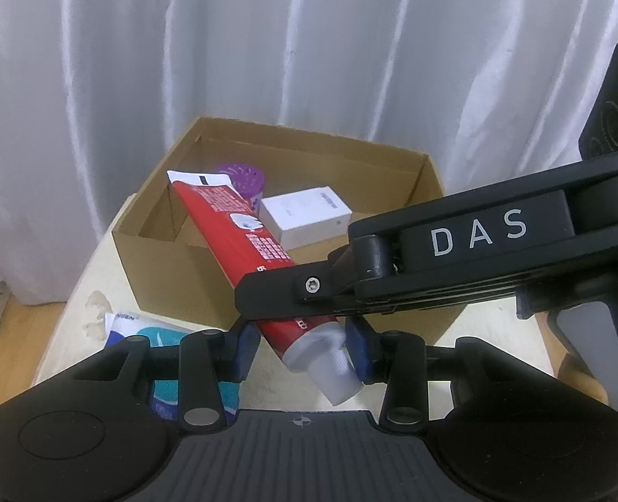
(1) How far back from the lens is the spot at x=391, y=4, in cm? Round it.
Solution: The depth is 40 cm.
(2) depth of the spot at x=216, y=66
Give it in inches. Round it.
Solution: The camera is 17 in from the spot at x=216, y=66.
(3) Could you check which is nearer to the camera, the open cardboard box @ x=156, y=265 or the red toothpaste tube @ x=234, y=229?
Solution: The red toothpaste tube is nearer.
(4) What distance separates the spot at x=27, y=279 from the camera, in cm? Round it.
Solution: 69 cm from the camera.
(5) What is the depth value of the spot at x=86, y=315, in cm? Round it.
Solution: Around 29 cm.
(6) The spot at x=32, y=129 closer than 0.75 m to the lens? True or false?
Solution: True
